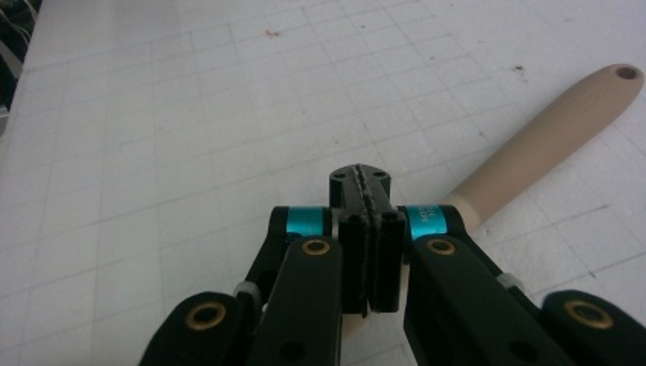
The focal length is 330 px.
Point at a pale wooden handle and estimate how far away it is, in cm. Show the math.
Position in the image: (599, 96)
Edge pixels: (531, 123), (561, 161)
Size in pixels = sqrt((561 - 531)^2 + (161 - 123)^2) = 48 px
Actual size ≈ 1.8 cm
Distance from the camera = focal length * actual size / size in pixels = 330 * 1.8 / 48 = 12.4 cm
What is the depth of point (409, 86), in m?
0.167
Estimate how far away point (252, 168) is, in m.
0.143
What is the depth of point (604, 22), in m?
0.187
